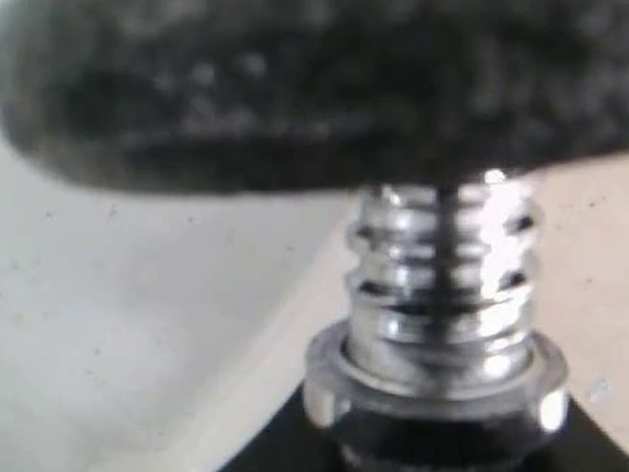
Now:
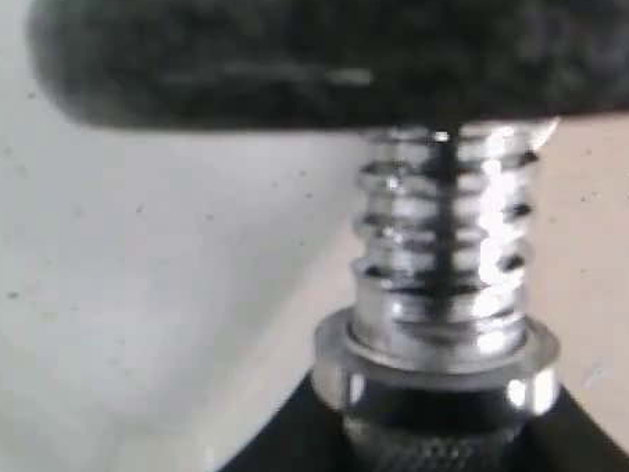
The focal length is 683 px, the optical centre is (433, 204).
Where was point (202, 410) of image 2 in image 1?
[183, 422]
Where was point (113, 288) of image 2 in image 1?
[86, 293]
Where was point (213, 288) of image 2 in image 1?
[194, 294]
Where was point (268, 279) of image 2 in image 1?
[254, 286]
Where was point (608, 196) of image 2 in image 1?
[620, 202]
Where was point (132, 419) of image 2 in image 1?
[109, 431]
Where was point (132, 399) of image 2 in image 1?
[109, 410]
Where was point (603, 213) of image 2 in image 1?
[614, 220]
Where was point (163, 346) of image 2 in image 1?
[141, 355]
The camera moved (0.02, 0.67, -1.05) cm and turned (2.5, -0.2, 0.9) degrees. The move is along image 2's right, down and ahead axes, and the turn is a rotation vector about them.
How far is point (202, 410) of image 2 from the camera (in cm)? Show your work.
Same point in image 1: (183, 422)
Lens distortion: small
With the camera's turn undone = (183, 422) rotated by (-2.5, 0.2, -0.9) degrees = (186, 459)
Disparity in y = 459 − 410 = 49 px
Pixels from centre = 459 − 204 = 255 px
Depth = (focal length × move down − pixels from centre × move ahead) / disparity = (683 × 0.67 − 255 × (-1.05)) / 49 = (457.61 − (-267.75)) / 49 = 725.36 / 49 = 14.8 cm
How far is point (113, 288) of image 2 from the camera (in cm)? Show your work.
Same point in image 1: (86, 293)
Lens distortion: small
With the camera's turn undone = (86, 293) rotated by (-2.5, 0.2, -0.9) degrees = (88, 329)
Disparity in y = 329 − 288 = 41 px
Pixels from centre = 329 − 204 = 125 px
Depth = (focal length × move down − pixels from centre × move ahead) / disparity = (683 × 0.67 − 125 × (-1.05)) / 41 = (457.61 − (-131.25)) / 41 = 588.86 / 41 = 14.4 cm
